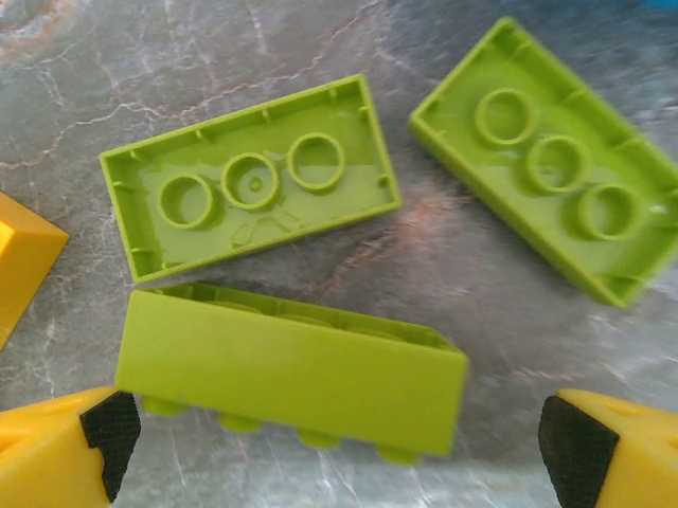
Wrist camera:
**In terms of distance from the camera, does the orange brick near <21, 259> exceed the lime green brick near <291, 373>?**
Yes.

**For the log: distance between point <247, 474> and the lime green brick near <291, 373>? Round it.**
About 0.05 m.

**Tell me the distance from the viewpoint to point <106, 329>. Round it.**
About 0.11 m.

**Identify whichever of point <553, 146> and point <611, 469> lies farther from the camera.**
Point <553, 146>.

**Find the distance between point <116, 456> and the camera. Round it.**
About 0.09 m.

